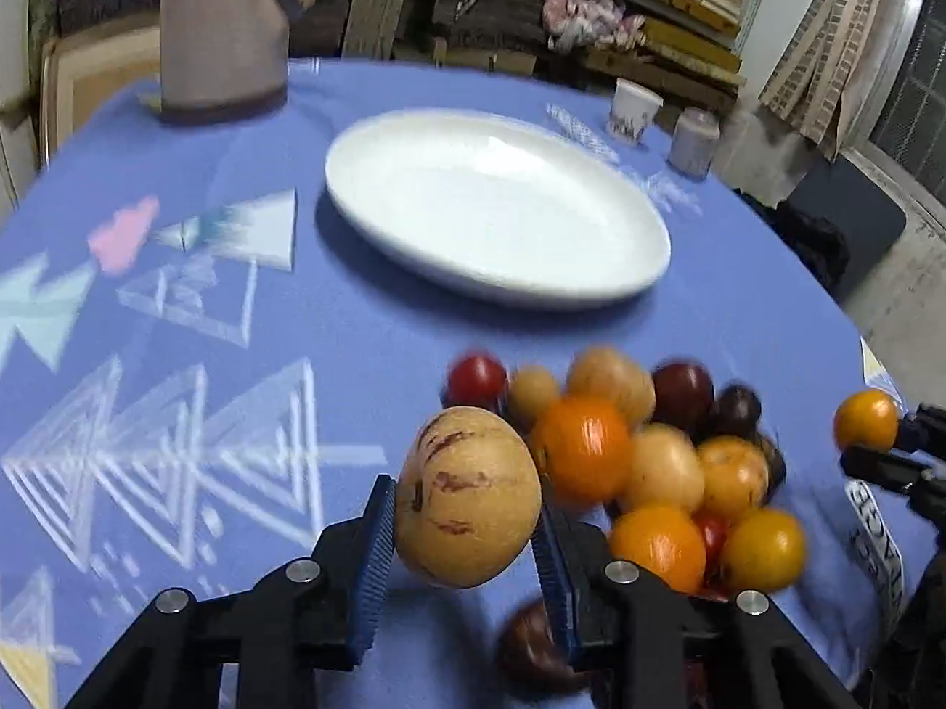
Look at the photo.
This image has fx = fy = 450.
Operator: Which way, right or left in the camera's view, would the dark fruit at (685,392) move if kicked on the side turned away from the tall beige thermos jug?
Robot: left
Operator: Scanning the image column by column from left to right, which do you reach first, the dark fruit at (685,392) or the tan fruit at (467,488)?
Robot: the tan fruit
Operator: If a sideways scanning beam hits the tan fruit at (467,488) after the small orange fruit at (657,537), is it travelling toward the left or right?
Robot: left
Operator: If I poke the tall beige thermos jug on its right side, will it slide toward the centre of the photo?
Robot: no
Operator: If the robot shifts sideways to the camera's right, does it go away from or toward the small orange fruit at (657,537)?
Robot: toward
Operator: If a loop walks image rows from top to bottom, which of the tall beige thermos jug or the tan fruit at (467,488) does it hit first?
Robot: the tall beige thermos jug
